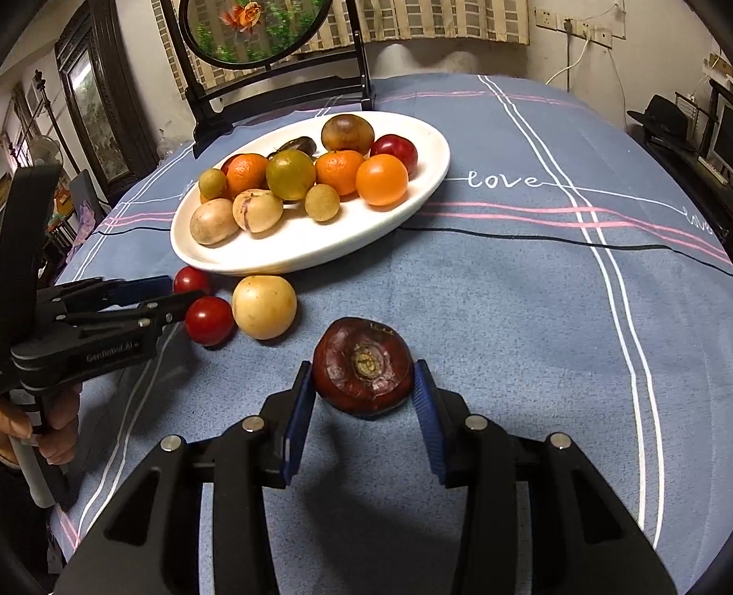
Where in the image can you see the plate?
(299, 244)

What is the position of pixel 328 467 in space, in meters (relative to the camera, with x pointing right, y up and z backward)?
(-0.017, -0.076, -0.112)

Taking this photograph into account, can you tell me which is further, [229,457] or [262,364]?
[262,364]

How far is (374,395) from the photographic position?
0.109 metres

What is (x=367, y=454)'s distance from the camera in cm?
11.4

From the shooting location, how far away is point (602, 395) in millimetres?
103

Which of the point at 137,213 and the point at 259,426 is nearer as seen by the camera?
the point at 259,426

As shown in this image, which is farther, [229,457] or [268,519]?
[268,519]

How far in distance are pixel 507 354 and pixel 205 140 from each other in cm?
61.9

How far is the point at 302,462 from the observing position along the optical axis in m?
0.115

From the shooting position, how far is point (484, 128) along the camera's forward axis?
279 millimetres

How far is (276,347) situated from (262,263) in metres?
0.048

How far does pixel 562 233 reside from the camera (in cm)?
16.6

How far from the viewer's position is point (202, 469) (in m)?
0.061

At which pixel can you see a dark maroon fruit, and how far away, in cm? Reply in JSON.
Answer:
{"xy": [363, 367], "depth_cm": 11.2}

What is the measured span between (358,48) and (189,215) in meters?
0.384

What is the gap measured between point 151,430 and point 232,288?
11.7cm

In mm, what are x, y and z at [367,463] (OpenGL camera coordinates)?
(0, -72, -111)

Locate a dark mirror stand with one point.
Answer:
[257, 30]

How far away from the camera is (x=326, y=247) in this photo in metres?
0.150
